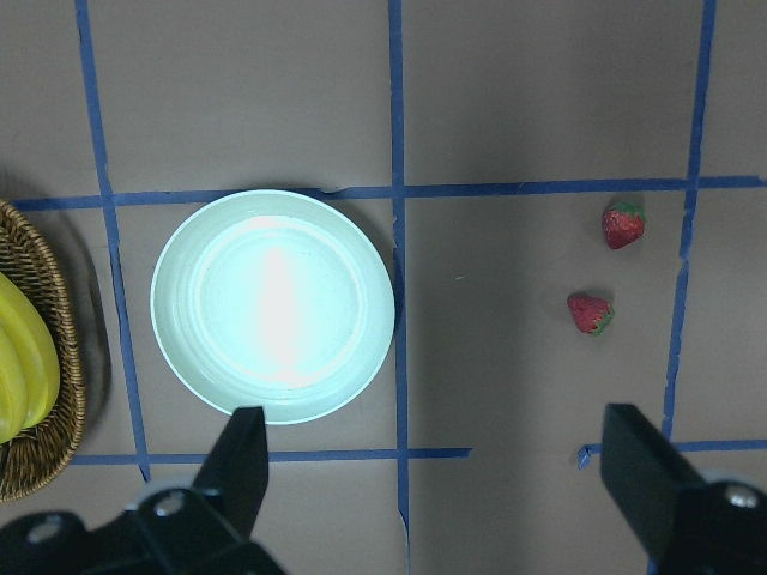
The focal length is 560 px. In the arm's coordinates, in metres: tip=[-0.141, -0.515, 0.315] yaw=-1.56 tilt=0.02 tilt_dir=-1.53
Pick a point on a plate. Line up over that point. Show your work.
Plate: pixel (272, 300)
Where the gripper would land: (409, 255)
Offset right in the picture ≈ -0.115 m
Offset up in the picture ≈ -0.035 m
Picture right, in the arm's axes = (cos(yaw), sin(yaw)) = (cos(-1.56), sin(-1.56)) = (0.011, -1.000)
Picture up, in the arm's axes = (-sin(yaw), cos(yaw)) = (1.000, 0.011)
Move = offset right × picture right + offset up × picture up = -0.115 × (0.011, -1.000) + (-0.035) × (1.000, 0.011) = (-0.036, 0.115) m
Target = tip + move = (-0.141, -0.515) + (-0.036, 0.115) = (-0.177, -0.400) m
Distance to move = √((-0.036)² + 0.115²) = 0.121 m
Lined up to begin with (within 0.02 m)? 0.121 ≥ 0.02, so no
